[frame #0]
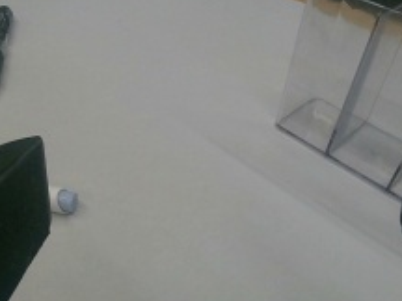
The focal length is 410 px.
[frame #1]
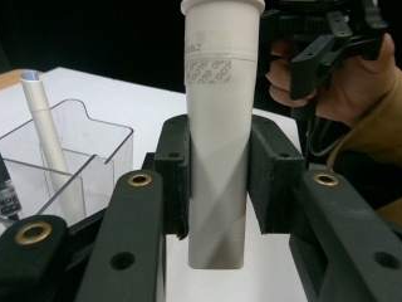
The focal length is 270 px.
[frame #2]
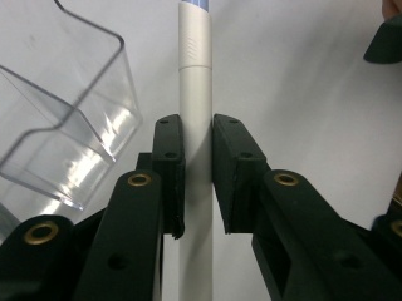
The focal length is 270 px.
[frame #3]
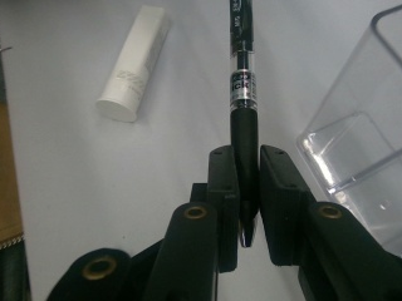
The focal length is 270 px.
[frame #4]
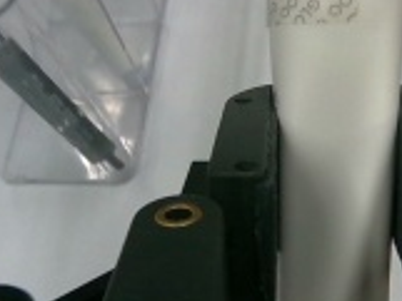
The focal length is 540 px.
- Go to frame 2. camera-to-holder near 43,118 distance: 206 millimeters
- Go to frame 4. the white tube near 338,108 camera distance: 81 millimeters
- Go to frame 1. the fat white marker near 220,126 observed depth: 85 millimeters
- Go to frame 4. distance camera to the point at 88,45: 186 millimeters
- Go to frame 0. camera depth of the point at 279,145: 269 millimeters
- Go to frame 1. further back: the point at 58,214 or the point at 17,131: the point at 17,131
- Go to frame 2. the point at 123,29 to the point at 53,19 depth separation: 97 millimeters
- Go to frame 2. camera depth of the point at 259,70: 236 millimeters
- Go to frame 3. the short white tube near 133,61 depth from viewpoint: 188 millimeters
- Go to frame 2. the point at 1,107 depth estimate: 206 millimeters
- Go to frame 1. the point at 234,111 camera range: 84 millimeters
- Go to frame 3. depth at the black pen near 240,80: 99 millimeters
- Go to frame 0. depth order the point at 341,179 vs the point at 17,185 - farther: the point at 341,179
